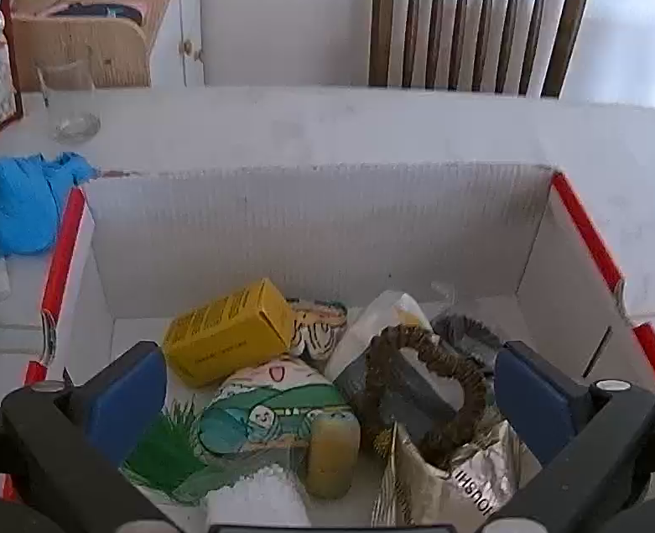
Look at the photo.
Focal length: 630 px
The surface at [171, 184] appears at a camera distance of 333 mm.
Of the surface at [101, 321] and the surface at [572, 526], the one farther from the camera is the surface at [101, 321].
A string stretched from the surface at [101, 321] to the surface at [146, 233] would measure 61 mm.
